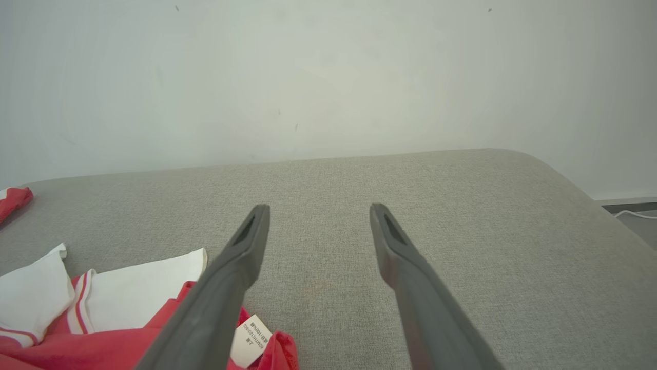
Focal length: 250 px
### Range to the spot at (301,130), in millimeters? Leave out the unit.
567

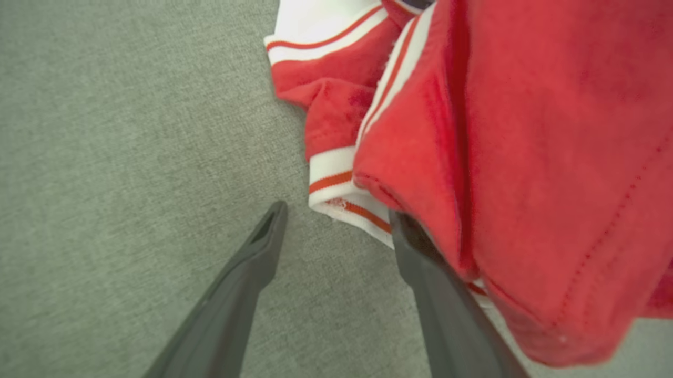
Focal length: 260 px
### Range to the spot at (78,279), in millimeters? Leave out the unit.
82

